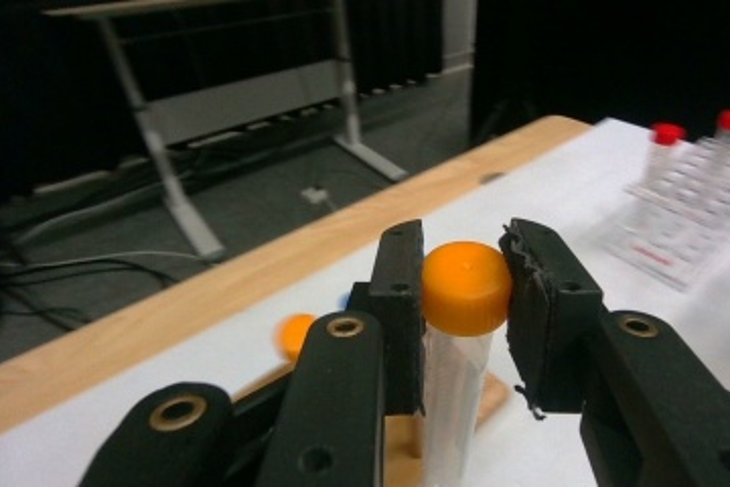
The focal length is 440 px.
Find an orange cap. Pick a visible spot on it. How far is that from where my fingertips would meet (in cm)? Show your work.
Where the fingertips would meet: at (461, 273), depth: about 11.4 cm
Orange cap: at (467, 274), depth: about 9.4 cm
Forward = object depth - fingertip depth = 9.4 - 11.4 = -2.0 cm
Right of the fingertips: about 0.0 cm
Down from the fingertips: about -0.1 cm
Distance = sqrt(forward^2 + right^2 + down^2) = sqrt((-2.0)^2 + 0.0^2 + (-0.1)^2) = 2.0 cm
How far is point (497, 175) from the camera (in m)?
0.589
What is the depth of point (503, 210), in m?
0.491
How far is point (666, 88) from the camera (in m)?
1.108
